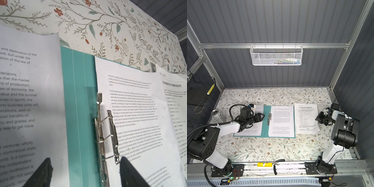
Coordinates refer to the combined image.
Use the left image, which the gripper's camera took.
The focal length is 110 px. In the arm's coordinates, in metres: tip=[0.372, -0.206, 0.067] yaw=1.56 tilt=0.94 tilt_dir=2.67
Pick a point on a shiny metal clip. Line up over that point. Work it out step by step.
Shiny metal clip: pixel (104, 172)
Where the gripper would land: (63, 158)
Offset right in the image ~ 0.062 m
Offset up in the image ~ -0.021 m
Image right, in the arm's axes = (cos(yaw), sin(yaw)) = (cos(1.56), sin(1.56)) = (0.011, 1.000)
Image up, in the arm's axes = (-sin(yaw), cos(yaw)) = (-1.000, 0.011)
Move = offset right * image right + offset up * image up = 0.062 * (0.011, 1.000) + (-0.021) * (-1.000, 0.011) = (0.022, 0.062) m
Goal = tip + move = (0.372, -0.206) + (0.022, 0.062) = (0.394, -0.144) m
Length of the move = sqrt(0.022**2 + 0.062**2) = 0.066 m
Lined up to begin with (within 0.02 m)? 0.066 >= 0.02, so no
